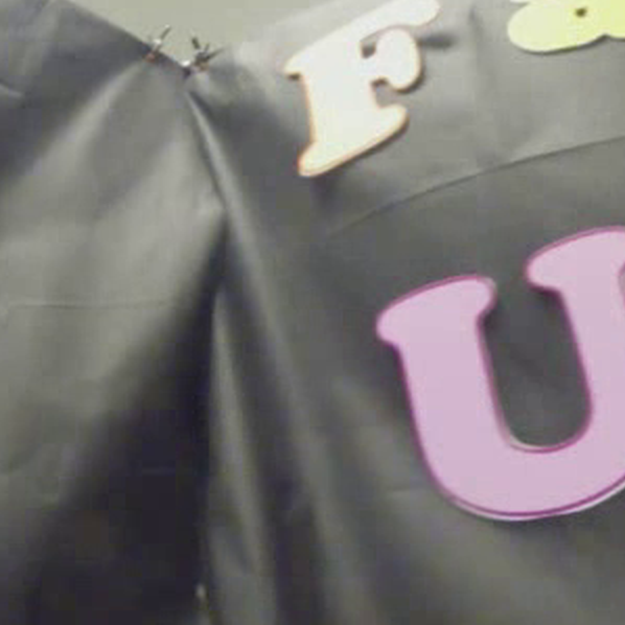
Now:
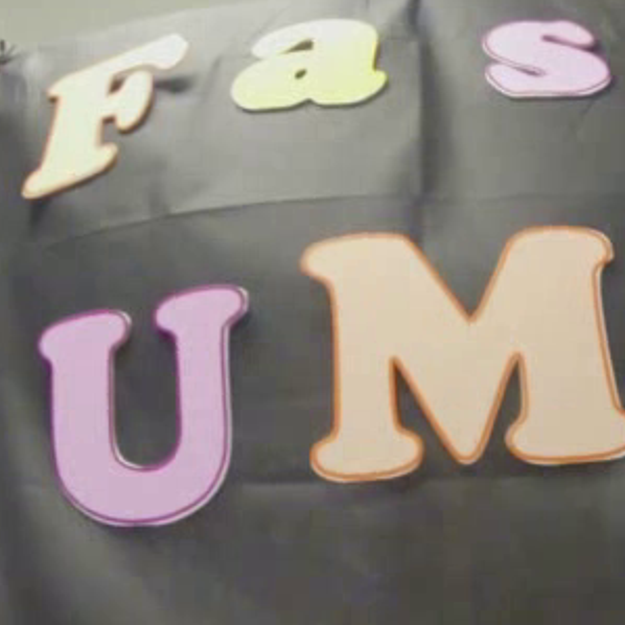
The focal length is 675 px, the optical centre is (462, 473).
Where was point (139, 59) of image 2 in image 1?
[381, 21]
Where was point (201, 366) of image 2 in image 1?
[602, 321]
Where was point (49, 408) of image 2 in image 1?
[405, 399]
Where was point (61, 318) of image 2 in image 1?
[402, 294]
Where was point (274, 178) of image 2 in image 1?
[611, 114]
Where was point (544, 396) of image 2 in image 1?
out of view
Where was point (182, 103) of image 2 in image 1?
[456, 57]
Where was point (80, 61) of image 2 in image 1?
[303, 38]
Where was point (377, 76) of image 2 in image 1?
out of view
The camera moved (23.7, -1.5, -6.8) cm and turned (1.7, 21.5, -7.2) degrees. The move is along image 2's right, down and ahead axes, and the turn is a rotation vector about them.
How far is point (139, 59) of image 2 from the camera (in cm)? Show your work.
Match in image 1: (381, 21)
Lens distortion: too large to triangulate
Depth by eye ~ 90.9 cm
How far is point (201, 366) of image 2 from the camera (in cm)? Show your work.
Match in image 1: (602, 321)
Lens distortion: too large to triangulate
Depth by eye ~ 78.3 cm
